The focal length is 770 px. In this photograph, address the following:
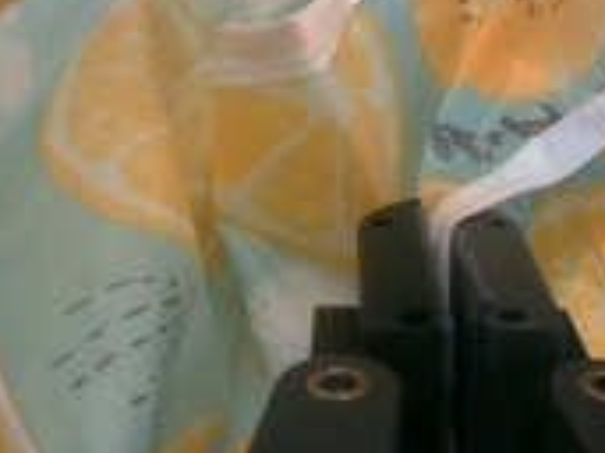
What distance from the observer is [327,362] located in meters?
0.081

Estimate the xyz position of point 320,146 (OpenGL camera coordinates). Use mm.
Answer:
(3, 13, -133)

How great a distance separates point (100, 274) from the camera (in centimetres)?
12.7

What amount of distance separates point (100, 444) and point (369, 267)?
48 millimetres

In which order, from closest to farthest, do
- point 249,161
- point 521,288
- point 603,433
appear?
point 603,433, point 521,288, point 249,161

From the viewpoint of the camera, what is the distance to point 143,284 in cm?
13.2

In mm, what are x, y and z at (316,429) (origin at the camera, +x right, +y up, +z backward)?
(1, -19, -70)

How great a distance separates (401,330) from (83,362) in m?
0.053

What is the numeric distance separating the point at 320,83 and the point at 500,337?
6.9 cm

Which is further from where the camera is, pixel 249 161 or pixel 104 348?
pixel 249 161

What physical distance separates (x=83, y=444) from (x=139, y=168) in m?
0.049

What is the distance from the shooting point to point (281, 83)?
14.1cm

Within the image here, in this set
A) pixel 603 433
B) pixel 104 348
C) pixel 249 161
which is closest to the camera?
pixel 603 433

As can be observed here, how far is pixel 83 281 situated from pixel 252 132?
4.0 cm

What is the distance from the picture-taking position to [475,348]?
0.274ft

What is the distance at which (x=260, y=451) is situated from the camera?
6.7cm

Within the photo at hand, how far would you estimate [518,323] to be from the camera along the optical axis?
81mm

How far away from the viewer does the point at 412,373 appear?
0.085 metres

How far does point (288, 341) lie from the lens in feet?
0.421

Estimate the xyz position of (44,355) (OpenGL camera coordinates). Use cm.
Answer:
(-3.7, -1.9, -11.5)

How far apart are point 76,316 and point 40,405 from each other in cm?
1.4

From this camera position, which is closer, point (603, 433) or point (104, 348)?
point (603, 433)
